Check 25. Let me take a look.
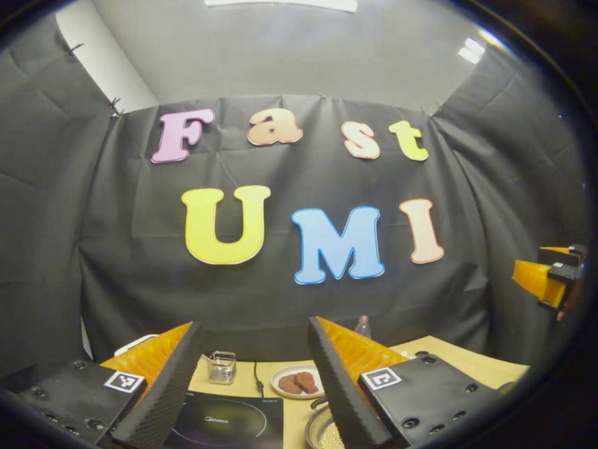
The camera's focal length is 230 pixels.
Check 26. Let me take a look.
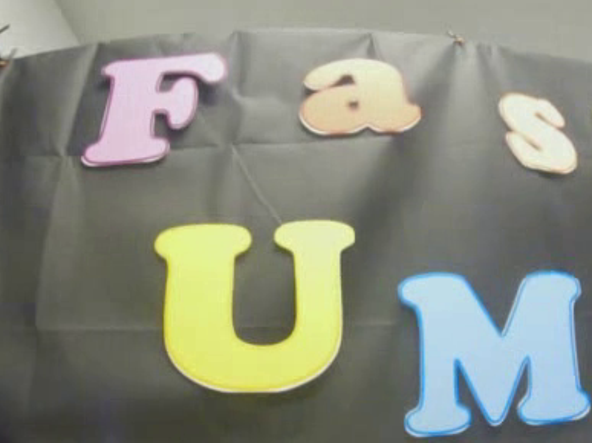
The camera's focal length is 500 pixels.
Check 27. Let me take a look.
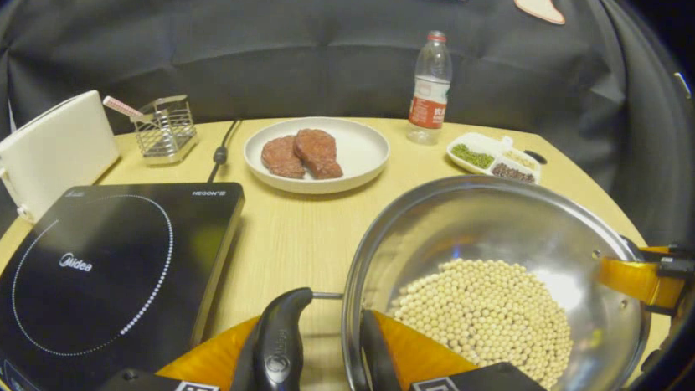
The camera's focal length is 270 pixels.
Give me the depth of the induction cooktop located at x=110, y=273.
14.5 centimeters
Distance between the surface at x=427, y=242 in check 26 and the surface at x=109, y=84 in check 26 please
85.4 centimeters
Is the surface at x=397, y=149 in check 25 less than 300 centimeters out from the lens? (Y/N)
Y
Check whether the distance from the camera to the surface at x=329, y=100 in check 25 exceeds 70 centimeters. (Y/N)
Y
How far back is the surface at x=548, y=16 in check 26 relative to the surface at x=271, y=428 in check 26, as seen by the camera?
133.1 centimeters
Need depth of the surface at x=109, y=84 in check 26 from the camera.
111.4 centimeters
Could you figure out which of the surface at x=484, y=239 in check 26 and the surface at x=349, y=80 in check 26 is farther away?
the surface at x=349, y=80 in check 26
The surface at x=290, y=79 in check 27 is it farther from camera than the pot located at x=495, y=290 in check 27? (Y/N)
Y
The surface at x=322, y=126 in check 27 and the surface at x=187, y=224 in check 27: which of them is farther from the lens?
the surface at x=322, y=126 in check 27
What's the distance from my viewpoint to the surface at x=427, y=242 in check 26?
92.2 centimeters
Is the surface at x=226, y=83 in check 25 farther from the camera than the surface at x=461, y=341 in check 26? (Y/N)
Y
